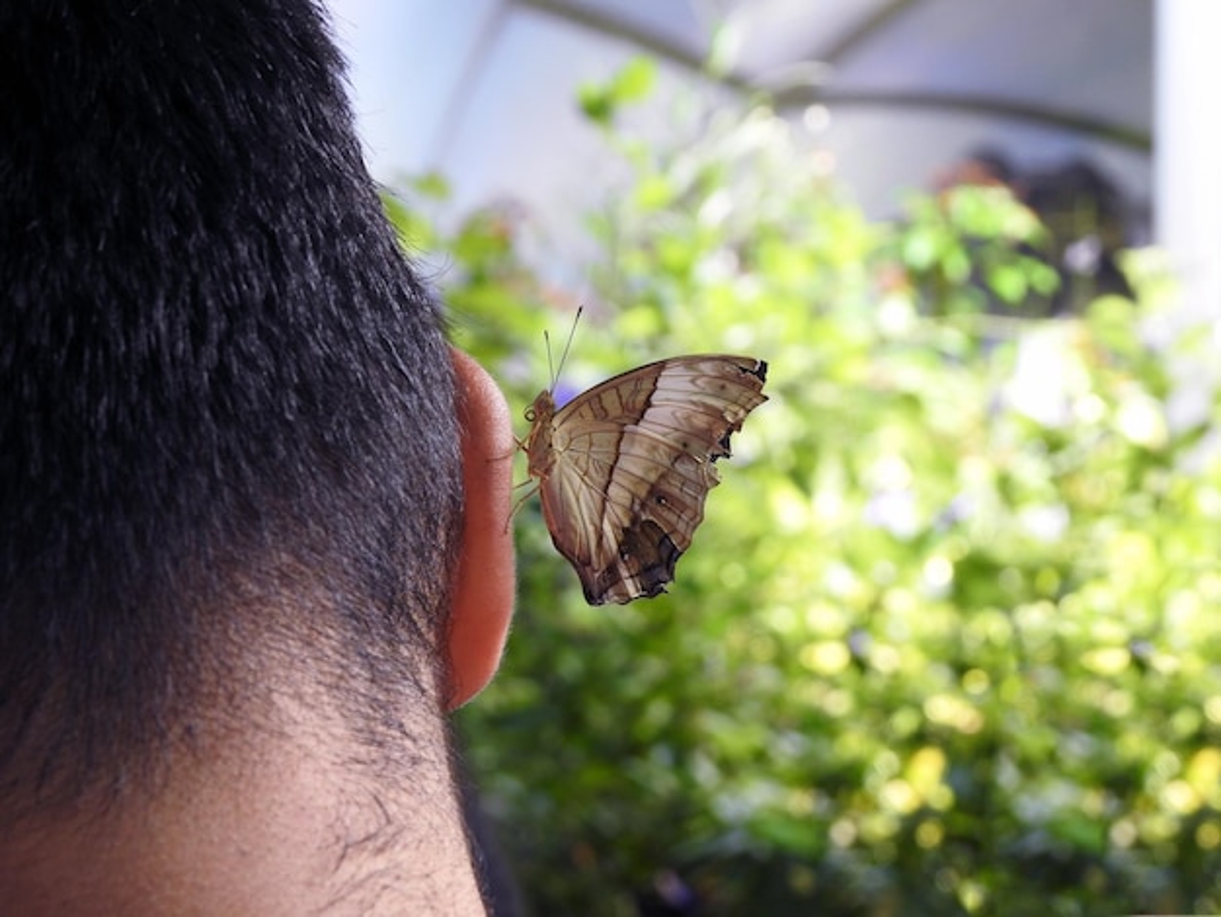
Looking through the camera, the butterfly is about 47.6 centimetres away.
